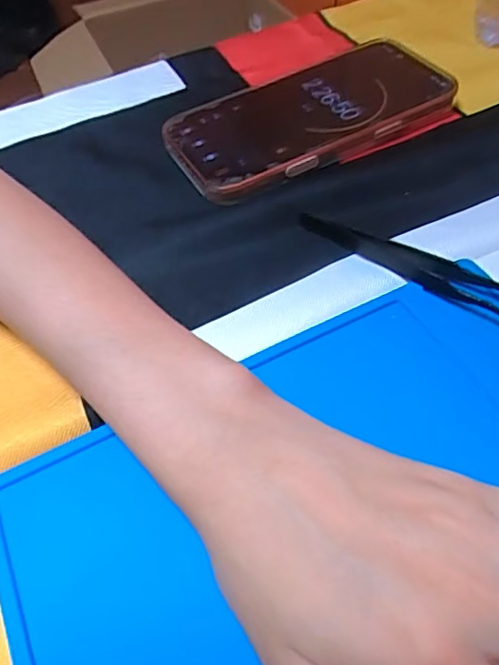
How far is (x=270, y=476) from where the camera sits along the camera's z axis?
0.535ft

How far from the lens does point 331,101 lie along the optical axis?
33.2cm

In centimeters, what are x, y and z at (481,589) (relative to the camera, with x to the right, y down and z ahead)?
(5.7, 6.3, 13.3)

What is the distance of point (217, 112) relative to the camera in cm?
34.1

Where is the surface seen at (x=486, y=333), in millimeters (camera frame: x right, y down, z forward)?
(99, 0, 230)

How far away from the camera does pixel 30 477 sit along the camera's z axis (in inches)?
8.29

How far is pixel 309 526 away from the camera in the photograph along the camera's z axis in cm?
15.3

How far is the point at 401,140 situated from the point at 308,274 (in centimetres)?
11.7

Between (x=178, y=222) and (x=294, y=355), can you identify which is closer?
(x=294, y=355)

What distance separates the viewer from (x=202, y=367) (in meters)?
0.186

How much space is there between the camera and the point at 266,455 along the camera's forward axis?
6.55 inches

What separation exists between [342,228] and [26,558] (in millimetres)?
194

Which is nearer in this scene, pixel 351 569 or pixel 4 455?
pixel 351 569

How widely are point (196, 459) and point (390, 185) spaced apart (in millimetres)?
191

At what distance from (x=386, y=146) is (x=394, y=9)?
0.170 meters

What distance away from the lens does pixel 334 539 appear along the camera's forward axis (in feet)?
0.488

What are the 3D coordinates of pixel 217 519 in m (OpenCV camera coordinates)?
(-0.009, 0.055, 0.163)

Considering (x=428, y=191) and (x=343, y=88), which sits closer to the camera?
(x=428, y=191)

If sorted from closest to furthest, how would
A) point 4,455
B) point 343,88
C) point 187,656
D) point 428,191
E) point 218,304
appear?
point 187,656
point 4,455
point 218,304
point 428,191
point 343,88

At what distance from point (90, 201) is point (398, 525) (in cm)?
24.9

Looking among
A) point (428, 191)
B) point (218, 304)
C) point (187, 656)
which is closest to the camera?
point (187, 656)

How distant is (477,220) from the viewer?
10.88 inches

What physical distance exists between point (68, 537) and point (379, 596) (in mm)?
116
